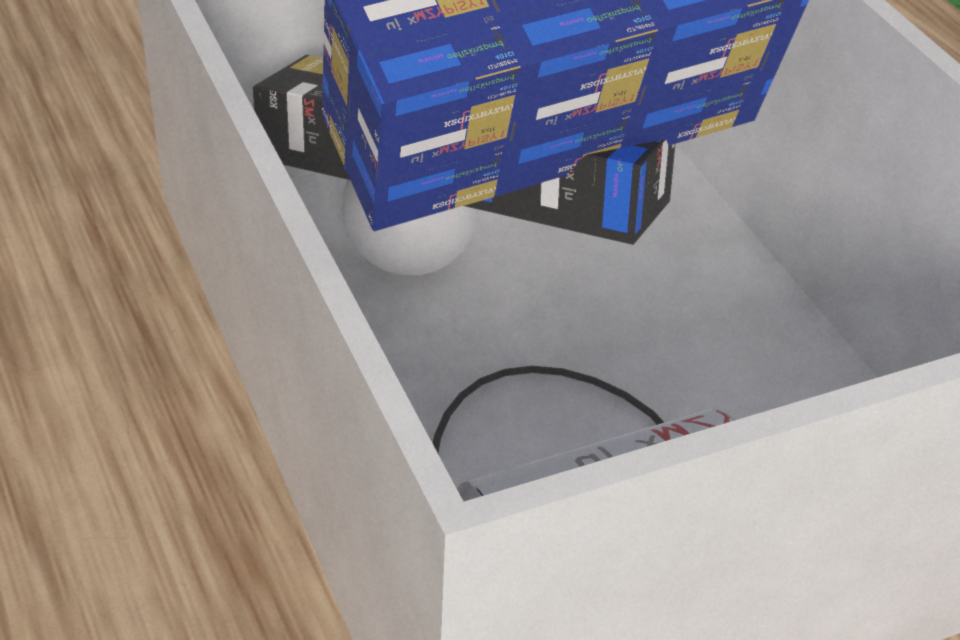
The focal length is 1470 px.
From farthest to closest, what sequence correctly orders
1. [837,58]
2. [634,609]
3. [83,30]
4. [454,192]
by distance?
[83,30] → [837,58] → [454,192] → [634,609]

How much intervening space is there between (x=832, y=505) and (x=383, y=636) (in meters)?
0.17

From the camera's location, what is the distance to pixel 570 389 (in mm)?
708

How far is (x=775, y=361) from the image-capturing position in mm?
728

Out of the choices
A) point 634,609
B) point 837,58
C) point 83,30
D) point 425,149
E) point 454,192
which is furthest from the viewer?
point 83,30

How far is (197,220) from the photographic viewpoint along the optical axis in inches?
28.18

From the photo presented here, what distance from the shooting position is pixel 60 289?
750 mm

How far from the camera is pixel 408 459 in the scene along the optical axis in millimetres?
447

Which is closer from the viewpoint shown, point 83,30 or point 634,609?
point 634,609

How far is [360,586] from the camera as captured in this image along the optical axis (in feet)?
1.84

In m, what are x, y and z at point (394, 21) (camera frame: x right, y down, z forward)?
(-0.033, -0.114, 0.561)

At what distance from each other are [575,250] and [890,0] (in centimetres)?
36.1

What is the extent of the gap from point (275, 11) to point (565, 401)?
0.25m

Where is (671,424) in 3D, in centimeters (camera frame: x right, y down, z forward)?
(7.9, 4.3, 61.0)

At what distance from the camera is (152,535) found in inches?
25.04

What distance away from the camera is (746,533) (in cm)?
49.4

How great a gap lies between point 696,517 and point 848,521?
0.239 ft

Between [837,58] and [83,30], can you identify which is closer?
[837,58]

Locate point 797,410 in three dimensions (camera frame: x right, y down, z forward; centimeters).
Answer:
(10.1, 2.9, 47.0)

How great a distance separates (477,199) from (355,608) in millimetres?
180

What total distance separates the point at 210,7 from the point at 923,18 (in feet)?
1.64

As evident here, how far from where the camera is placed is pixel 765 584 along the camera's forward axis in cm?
52.2

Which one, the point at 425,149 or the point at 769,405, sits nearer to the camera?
the point at 425,149
